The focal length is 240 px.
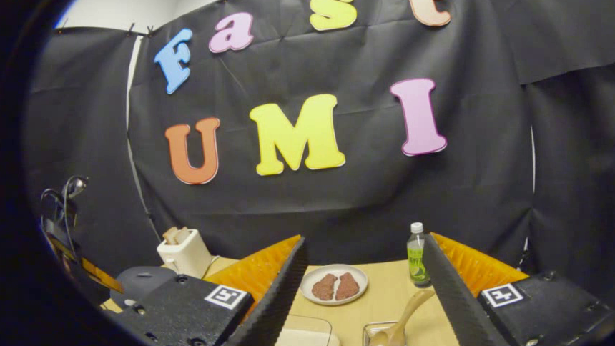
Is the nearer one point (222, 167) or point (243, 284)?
point (243, 284)

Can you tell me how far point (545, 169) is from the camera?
481 mm

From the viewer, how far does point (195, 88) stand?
2.955 ft

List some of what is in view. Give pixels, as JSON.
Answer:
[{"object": "holder", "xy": [385, 343]}]

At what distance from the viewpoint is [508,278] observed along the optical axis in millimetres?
65

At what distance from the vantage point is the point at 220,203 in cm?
95.7

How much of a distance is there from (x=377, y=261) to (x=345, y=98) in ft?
2.426

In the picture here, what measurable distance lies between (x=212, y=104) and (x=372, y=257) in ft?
3.239

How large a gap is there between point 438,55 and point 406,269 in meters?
0.881

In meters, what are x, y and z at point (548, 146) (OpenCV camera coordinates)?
(0.824, -0.074, 0.456)

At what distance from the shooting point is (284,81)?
0.836 m

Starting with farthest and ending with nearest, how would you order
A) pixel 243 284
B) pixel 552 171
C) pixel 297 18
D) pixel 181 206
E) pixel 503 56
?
pixel 181 206 → pixel 297 18 → pixel 503 56 → pixel 552 171 → pixel 243 284

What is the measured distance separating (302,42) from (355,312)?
3.481 feet

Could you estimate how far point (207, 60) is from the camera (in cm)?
87.2

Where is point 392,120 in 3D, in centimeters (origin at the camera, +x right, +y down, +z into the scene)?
(29.9, -21.0, 74.8)

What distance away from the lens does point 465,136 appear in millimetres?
667

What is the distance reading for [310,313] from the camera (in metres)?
0.523

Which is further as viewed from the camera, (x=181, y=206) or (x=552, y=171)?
(x=181, y=206)
